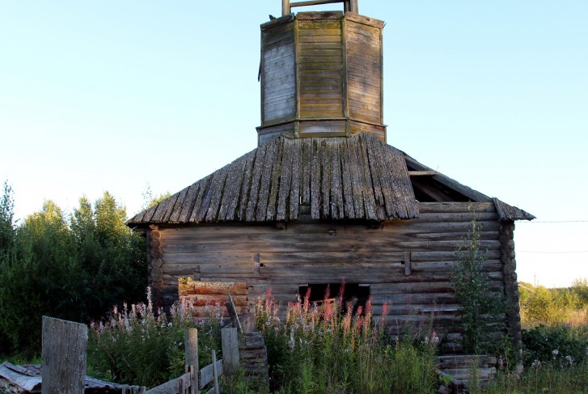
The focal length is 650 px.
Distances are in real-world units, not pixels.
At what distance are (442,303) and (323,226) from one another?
10.1ft

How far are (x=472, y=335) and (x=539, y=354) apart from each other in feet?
7.87

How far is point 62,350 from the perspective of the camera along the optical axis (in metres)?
3.40

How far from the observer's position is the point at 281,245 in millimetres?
14467

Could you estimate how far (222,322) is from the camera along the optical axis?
9.82 metres

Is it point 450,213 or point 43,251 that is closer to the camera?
point 450,213

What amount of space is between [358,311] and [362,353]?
190cm

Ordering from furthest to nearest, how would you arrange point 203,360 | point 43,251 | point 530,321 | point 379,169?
point 530,321, point 43,251, point 379,169, point 203,360

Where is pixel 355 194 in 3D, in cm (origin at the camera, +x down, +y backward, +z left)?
(-6, -1464, -137)

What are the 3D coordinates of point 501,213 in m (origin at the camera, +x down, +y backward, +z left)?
(0.36, -14.21, -4.49)

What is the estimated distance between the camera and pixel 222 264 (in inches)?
570

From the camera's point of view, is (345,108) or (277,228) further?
(345,108)

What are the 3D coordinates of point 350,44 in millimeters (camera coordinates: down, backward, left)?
(-4131, -17686, -1537)

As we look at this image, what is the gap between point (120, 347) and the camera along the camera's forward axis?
9897 millimetres

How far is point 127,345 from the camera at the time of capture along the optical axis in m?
9.82

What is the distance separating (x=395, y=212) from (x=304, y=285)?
257 cm

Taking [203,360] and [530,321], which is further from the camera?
[530,321]

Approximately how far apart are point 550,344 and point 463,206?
3.45 meters

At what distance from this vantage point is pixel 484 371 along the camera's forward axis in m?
10.6

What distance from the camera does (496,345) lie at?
12.9 metres

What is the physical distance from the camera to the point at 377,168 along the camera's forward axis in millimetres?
15787

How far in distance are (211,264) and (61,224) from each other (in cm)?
1336

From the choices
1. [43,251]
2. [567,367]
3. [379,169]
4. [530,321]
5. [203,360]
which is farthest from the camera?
[530,321]
